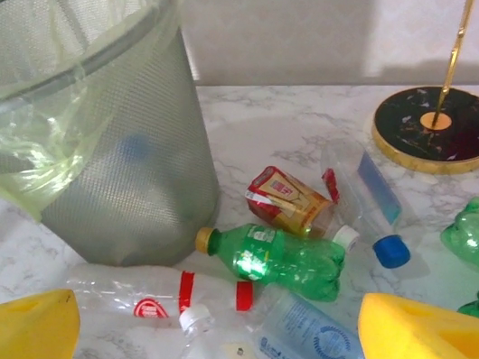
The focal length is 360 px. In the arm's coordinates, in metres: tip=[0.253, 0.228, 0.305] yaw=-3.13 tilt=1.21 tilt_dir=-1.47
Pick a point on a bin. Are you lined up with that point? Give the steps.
Bin: at (62, 71)
Spot straight below the gripper: below the picture
Error right in the picture ≈ -0.103 m
Error up in the picture ≈ 0.162 m
Picture right, in the arm's axes = (cos(yaw), sin(yaw)) = (cos(-3.13), sin(-3.13)) = (-1.000, -0.012)
Picture up, in the arm's axes = (-sin(yaw), cos(yaw)) = (0.012, -1.000)
Move = error right × picture right + error up × picture up = -0.103 × (-1.000, -0.012) + 0.162 × (0.012, -1.000) = (0.105, -0.161) m
New position = tip + move = (0.253, 0.228) + (0.105, -0.161) = (0.358, 0.067) m
Length of the move = √(0.105² + (-0.161)²) = 0.192 m
Lined up (within 0.02 m)? 0.192 ≥ 0.02, so no
